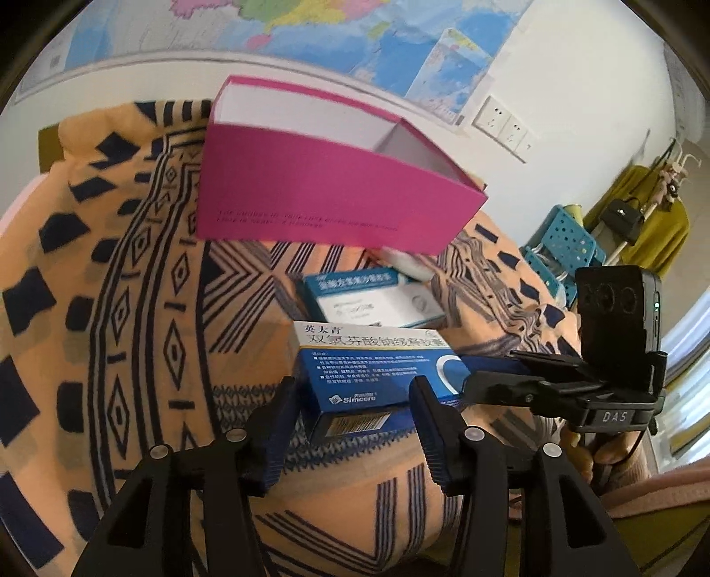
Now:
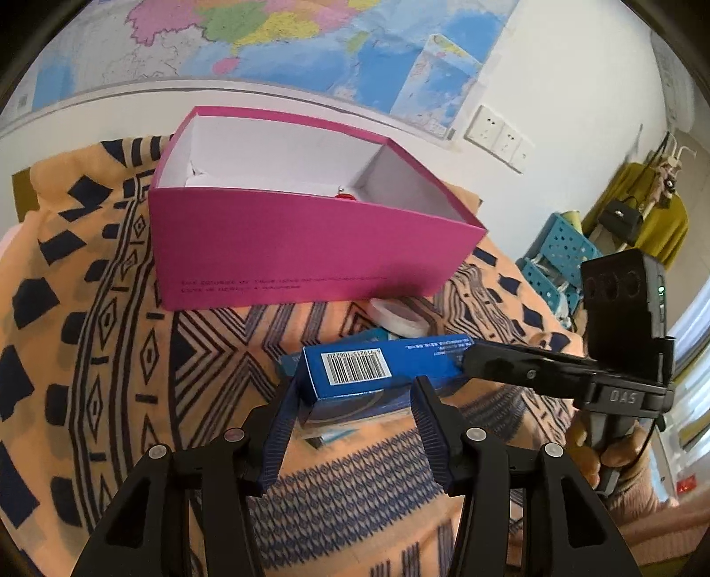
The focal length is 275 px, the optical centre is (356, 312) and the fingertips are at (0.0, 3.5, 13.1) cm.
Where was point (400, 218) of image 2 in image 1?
[412, 174]
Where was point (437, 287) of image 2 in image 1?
[441, 247]
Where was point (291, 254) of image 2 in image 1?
[319, 194]
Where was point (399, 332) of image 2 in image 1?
[407, 272]
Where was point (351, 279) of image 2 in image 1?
[367, 225]
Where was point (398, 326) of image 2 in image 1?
[407, 266]
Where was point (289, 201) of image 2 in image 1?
[321, 147]
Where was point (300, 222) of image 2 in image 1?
[327, 167]
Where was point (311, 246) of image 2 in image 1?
[336, 188]
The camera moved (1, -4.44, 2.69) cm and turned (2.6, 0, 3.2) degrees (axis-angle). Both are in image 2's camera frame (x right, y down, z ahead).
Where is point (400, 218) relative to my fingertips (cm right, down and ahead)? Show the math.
Same point in image 1: (412, 174)
Lens distortion: too large to triangulate
Depth: about 19.3 cm
Right of the camera: about 3.2 cm
Down from the camera: about -7.0 cm
Offset = (right, down, depth) - fingertips = (3.2, -7.0, 19.3) - (0.0, 3.5, 13.1) = (3.2, -10.5, 6.2) cm
Between the fingers? no
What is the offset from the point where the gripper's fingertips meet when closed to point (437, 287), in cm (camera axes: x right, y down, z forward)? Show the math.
Same point in image 1: (441, 247)
Lens distortion: too large to triangulate
Depth: about 30.7 cm
Right of the camera: about 9.4 cm
Down from the camera: about -2.9 cm
Offset = (right, down, depth) - fingertips = (9.4, -2.9, 30.7) - (0.0, 3.5, 13.1) = (9.4, -6.4, 17.6) cm
Between the fingers? no
